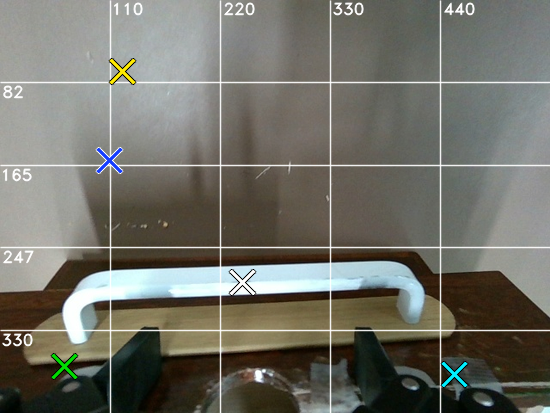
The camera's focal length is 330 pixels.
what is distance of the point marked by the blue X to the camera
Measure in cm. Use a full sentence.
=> The point marked by the blue X is at a depth of 27.1 centimeters.
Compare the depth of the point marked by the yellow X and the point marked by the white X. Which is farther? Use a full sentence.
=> In terms of distance to the camera, between the point marked by the yellow X and the point marked by the white X the larger belongs to the point marked by the yellow X.
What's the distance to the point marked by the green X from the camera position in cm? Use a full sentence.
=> The camera's distance to the point marked by the green X comes out to 16.5 centimeters.
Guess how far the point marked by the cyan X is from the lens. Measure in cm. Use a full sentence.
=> The camera is separated from the point marked by the cyan X by 16.4 centimeters.
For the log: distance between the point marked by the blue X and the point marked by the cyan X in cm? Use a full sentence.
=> Taking depth into account, the point marked by the blue X and the point marked by the cyan X are 27.7 centimeters apart.
